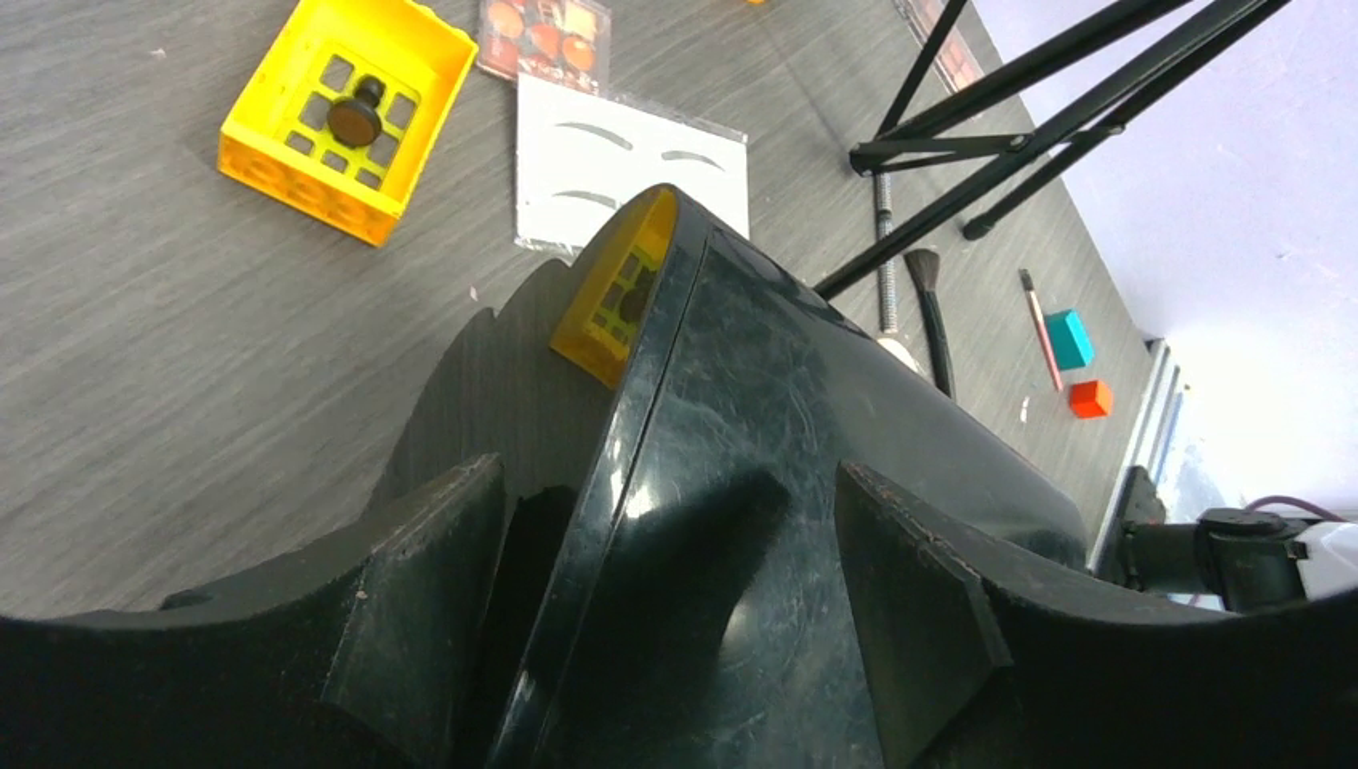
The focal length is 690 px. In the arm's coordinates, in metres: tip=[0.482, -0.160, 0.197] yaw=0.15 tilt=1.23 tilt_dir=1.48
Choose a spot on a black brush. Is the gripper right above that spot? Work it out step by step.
Black brush: pixel (921, 273)
Going straight down, the gripper lands at: (667, 471)
Gap right in the image: about 0.345 m
Gap up in the image: about 0.211 m
Image right, in the arm's axes = (cos(yaw), sin(yaw)) = (cos(0.15), sin(0.15)) = (0.989, 0.149)
Image up, in the arm's axes = (-sin(yaw), cos(yaw)) = (-0.149, 0.989)
Move = gap right * image right + gap up * image up = 0.345 * (0.989, 0.149) + 0.211 * (-0.149, 0.989) = (0.310, 0.260) m
New position = tip + move = (0.482, -0.160) + (0.310, 0.260) = (0.792, 0.100) m
Length of the move = sqrt(0.310^2 + 0.260^2) = 0.405 m
Lined up (within 0.02 m)? 0.405 >= 0.02, so no
